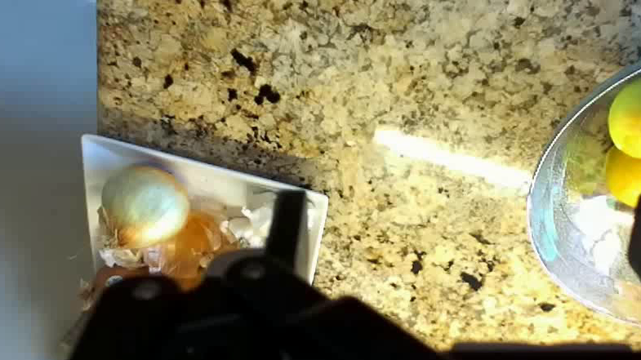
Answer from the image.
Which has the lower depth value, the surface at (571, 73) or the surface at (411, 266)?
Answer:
The surface at (571, 73), by the look of it.
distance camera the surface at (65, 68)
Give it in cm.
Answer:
Maybe 127.8 cm.
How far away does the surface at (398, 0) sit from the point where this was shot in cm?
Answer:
It's about 52.4 cm away.
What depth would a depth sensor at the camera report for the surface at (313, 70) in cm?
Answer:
Estimated at 58.2 cm.
